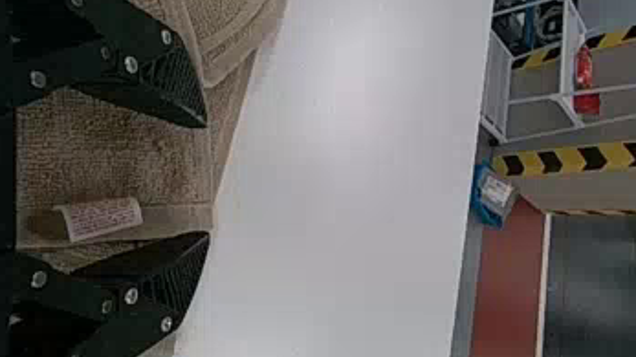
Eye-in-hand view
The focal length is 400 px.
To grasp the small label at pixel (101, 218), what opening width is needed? 1.5cm.
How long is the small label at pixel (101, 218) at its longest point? 3.2cm.
